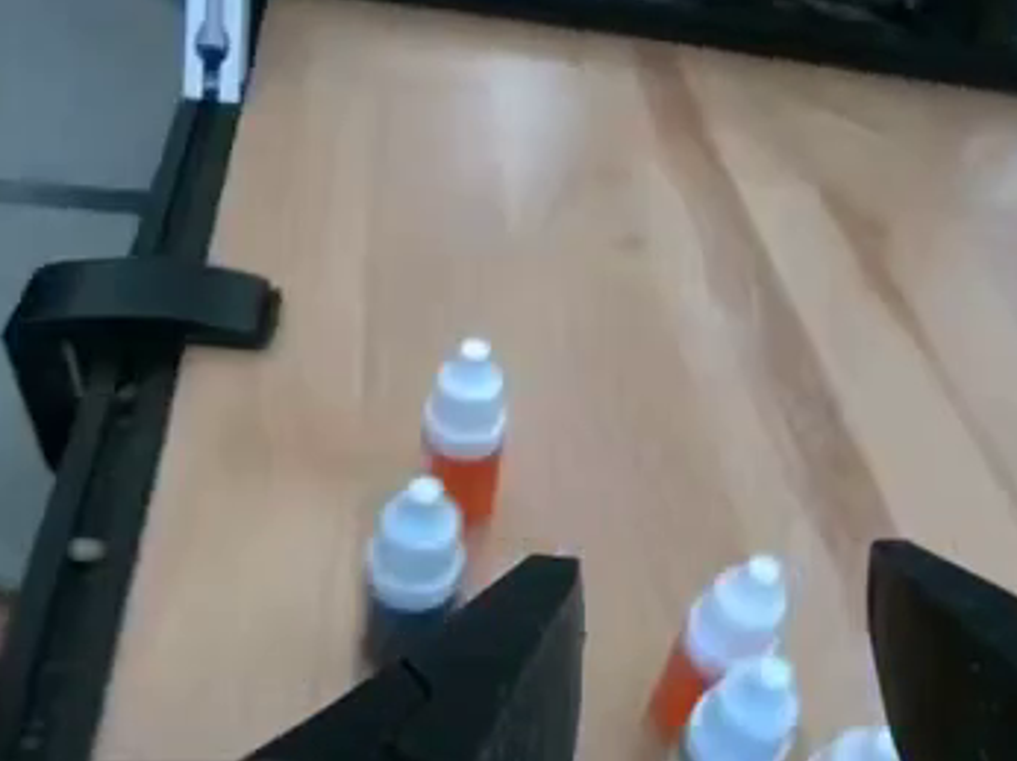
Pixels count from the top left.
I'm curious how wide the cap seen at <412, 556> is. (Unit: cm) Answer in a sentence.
The cap seen at <412, 556> measures 1.7 cm across.
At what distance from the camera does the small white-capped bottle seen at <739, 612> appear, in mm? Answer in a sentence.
From where the picture was taken, the small white-capped bottle seen at <739, 612> is about 174 mm away.
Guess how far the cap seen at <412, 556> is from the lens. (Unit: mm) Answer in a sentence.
In camera coordinates, the cap seen at <412, 556> has a depth of 171 mm.
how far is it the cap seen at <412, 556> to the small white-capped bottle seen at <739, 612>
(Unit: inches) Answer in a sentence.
Between the cap seen at <412, 556> and the small white-capped bottle seen at <739, 612>, the distance is 2.4 in.
